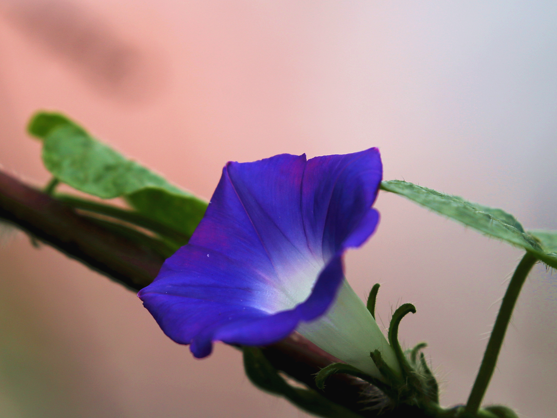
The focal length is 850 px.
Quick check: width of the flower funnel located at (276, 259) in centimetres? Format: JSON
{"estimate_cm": 4.1}
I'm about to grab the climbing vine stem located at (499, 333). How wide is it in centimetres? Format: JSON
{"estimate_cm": 0.2}
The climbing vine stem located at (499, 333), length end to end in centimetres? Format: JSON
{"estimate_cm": 2.8}
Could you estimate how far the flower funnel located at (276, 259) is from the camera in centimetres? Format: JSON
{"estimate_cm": 13.7}
